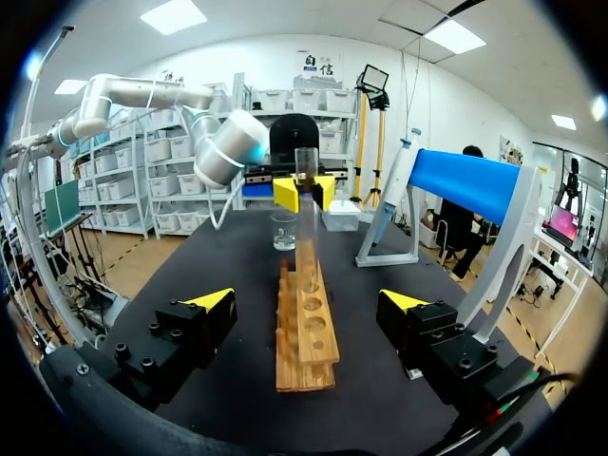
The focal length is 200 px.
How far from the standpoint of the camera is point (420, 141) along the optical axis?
7.578ft

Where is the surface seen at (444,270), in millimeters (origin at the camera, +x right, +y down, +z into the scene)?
(336, 117, 403)

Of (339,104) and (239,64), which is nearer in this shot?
(339,104)

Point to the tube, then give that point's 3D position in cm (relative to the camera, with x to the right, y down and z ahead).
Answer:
(306, 214), at (-0.2, -0.9, 19.5)

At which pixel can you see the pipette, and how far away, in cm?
(394, 195), 32.2 cm

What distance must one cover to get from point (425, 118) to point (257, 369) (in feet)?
10.157

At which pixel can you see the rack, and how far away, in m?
[305,328], 0.180 m

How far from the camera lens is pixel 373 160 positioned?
92.54 inches

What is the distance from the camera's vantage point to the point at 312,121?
245 millimetres

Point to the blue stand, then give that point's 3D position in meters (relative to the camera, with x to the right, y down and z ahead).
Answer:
(470, 183), at (0.198, -0.048, 0.181)

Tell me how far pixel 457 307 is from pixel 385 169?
2415mm

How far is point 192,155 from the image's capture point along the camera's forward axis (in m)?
1.771

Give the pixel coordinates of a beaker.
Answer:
[283, 231]

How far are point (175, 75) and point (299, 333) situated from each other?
3.219 m

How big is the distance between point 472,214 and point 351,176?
1.434 meters

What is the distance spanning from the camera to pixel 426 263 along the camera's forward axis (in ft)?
1.436

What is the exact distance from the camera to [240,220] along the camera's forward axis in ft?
2.243

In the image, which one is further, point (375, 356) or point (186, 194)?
point (186, 194)

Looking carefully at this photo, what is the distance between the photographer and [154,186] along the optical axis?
177.2 cm

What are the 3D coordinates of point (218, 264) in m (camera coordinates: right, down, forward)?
(-0.207, 0.096, 0.422)

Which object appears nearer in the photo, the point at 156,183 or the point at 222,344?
the point at 222,344

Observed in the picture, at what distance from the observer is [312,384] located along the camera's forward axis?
0.173 meters
